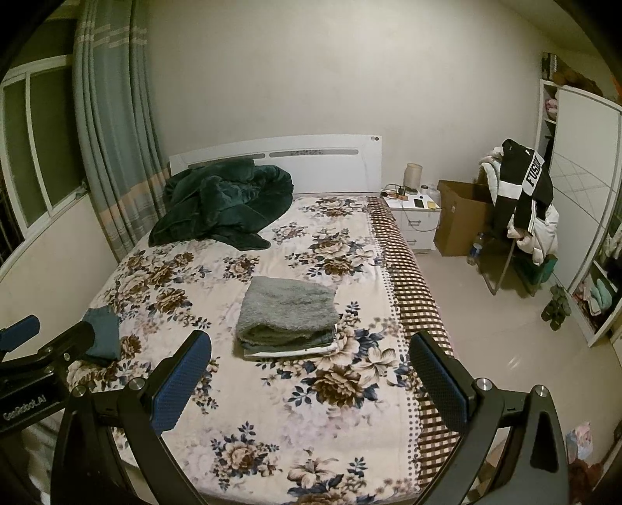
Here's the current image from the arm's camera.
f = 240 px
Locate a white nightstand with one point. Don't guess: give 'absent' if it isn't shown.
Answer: (418,222)
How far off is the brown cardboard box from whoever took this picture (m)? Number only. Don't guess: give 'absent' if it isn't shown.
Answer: 1.77
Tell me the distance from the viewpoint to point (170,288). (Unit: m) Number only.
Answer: 1.03
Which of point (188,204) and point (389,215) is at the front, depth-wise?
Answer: point (188,204)
